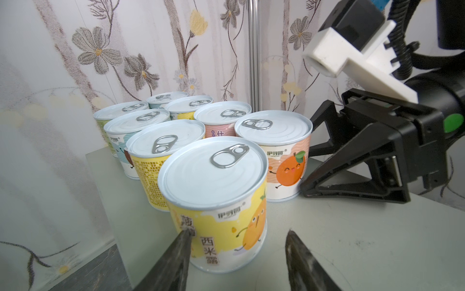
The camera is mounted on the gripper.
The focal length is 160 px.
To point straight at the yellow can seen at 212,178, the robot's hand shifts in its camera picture up.
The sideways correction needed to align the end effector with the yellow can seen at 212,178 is 1.5cm to the left.
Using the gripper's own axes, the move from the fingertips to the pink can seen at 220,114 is 1.9cm to the left, 2.7cm up and 13.6cm forward.
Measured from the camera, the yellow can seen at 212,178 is 10.4cm away.
